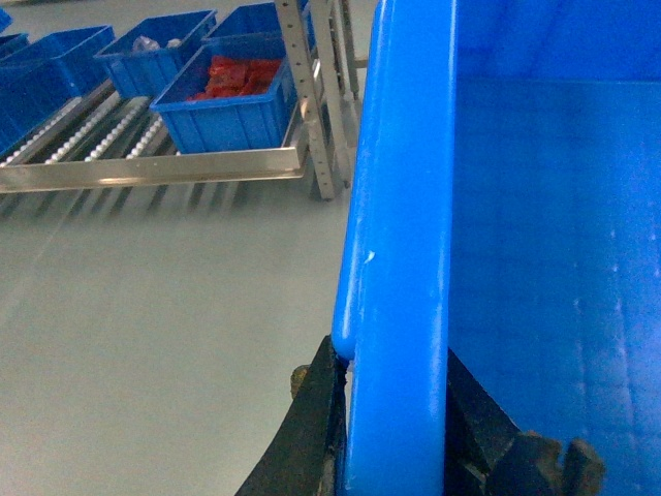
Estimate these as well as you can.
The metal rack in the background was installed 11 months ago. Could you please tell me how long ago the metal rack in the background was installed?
11 months ago
Could you estimate how far the surface at (193, 59) is from the camera?
134.8 centimeters
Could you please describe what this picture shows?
A large, glossy blue object fills the right side of the view close to dark gripper parts, with a plain grey floor below and blue bins on a metal rack in the background.
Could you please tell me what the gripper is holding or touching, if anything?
A smooth blue object, apparently a bin's rim
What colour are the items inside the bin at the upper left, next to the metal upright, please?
They are red.
